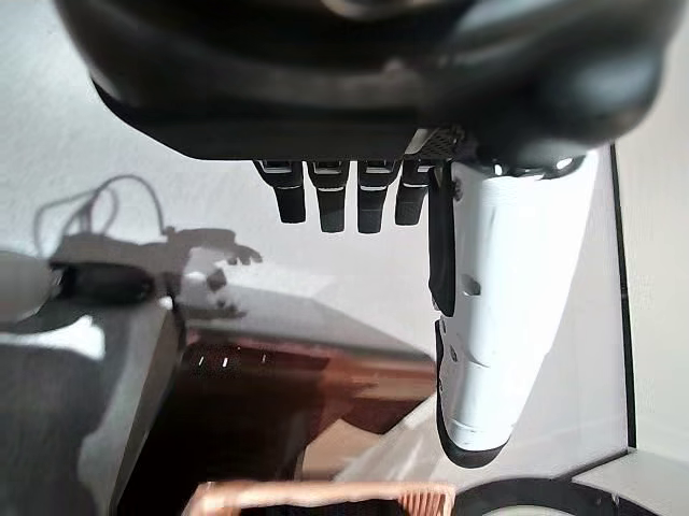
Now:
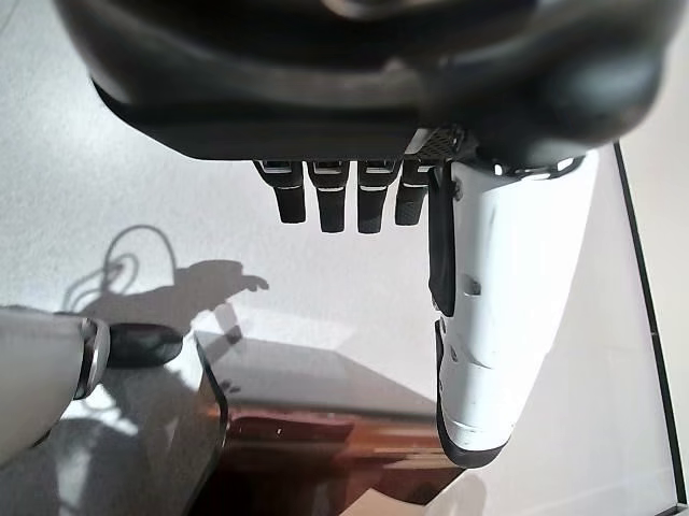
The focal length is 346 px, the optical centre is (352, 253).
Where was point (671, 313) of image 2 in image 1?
[642, 275]
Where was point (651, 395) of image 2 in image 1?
[614, 351]
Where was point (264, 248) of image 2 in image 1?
[239, 193]
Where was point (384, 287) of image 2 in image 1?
[364, 239]
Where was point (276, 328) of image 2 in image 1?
[251, 274]
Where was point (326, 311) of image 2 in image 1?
[304, 259]
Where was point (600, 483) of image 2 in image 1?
[557, 427]
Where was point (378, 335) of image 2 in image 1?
[355, 286]
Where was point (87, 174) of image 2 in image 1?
[42, 102]
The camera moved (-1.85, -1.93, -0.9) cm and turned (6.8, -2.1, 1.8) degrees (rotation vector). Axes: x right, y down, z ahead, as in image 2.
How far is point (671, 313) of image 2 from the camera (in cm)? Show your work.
Match in image 1: (642, 275)
Lens distortion: small
Corrected for the turn = (642, 275) rotated by (-6.8, 2.1, -1.8) degrees = (670, 308)
Disparity in y = 308 − 313 = -5 px, too small to triangulate
Depth by eye ≈ 133.3 cm
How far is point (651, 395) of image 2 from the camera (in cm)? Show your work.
Match in image 1: (614, 351)
Lens distortion: small
Corrected for the turn = (614, 351) rotated by (-6.8, 2.1, -1.8) degrees = (650, 392)
Disparity in y = 392 − 395 = -3 px, too small to triangulate
Depth by eye ≈ 133.6 cm
